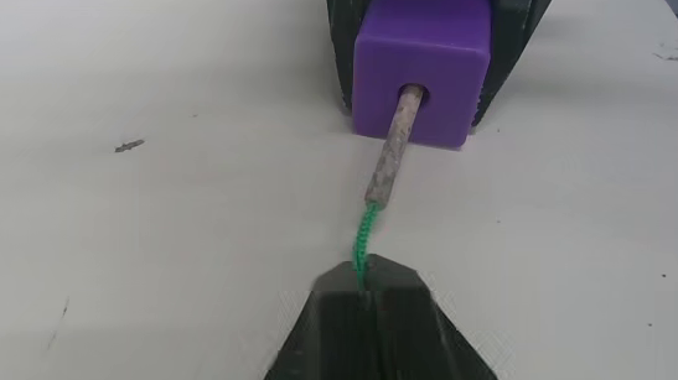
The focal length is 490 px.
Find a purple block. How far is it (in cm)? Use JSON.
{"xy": [425, 27], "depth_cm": 10.8}
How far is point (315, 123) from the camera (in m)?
0.130
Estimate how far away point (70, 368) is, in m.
0.094
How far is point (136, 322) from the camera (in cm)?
9.9
